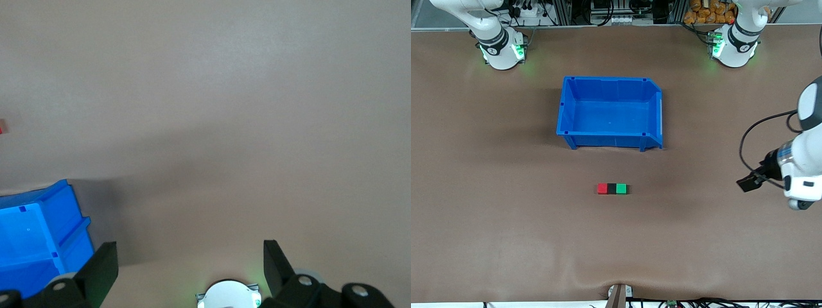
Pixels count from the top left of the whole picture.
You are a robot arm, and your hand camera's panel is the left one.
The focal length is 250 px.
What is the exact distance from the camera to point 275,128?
59.8cm

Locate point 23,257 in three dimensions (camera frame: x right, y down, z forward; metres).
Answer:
(-0.521, 0.289, 0.697)

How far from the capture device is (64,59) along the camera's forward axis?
1.864 feet

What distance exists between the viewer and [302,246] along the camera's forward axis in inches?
26.82

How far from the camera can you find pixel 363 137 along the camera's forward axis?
0.599 meters

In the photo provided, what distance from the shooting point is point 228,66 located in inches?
22.20

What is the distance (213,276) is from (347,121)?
548 mm

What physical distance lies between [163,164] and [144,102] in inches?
6.20

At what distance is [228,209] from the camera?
0.658 metres

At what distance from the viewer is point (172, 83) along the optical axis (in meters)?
0.577

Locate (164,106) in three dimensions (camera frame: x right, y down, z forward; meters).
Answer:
(-0.102, -0.115, 0.592)

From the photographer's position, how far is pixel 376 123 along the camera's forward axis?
0.589m

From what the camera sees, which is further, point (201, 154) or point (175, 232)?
point (175, 232)

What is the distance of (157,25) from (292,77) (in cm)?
32.5

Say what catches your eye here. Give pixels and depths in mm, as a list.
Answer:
- bin [39,251]: 690 mm

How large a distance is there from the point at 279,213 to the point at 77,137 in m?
0.555

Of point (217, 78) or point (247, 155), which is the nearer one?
point (217, 78)

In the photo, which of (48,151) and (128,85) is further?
(48,151)
